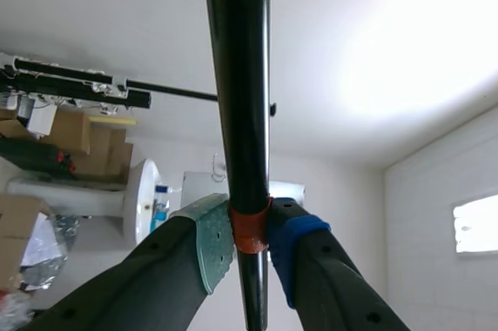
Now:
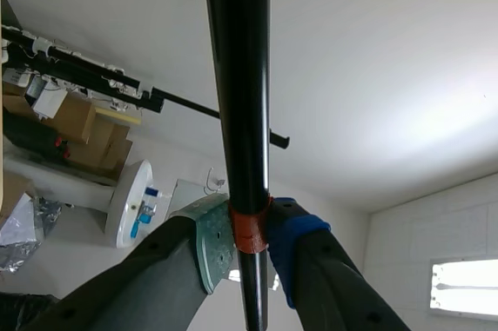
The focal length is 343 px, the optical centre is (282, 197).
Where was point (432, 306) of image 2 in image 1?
[458, 250]
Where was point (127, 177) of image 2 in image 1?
[133, 179]
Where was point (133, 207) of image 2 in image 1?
[147, 207]
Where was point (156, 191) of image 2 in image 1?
[165, 187]
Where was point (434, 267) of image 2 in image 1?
[455, 210]
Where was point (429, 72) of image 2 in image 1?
[413, 5]
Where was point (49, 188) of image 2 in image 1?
[62, 203]
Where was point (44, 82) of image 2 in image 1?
[32, 100]
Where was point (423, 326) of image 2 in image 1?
[454, 271]
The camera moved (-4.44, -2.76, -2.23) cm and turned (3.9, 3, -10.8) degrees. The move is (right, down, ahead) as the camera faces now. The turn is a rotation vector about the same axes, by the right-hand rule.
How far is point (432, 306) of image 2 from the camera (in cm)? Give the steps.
Same point in image 1: (458, 250)
Lens distortion: small
Corrected for the turn = (458, 250) rotated by (-3.9, -3, 10.8) degrees = (424, 303)
Parallax in x = 424 − 432 = -8 px, too small to triangulate
Estimated depth ≈ 185.1 cm
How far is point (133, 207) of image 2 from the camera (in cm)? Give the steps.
Same point in image 1: (147, 207)
Lens distortion: small
Corrected for the turn = (147, 207) rotated by (-3.9, -3, 10.8) degrees = (124, 203)
Parallax in x = 124 − 133 = -9 px, too small to triangulate
Estimated depth ≈ 198.4 cm
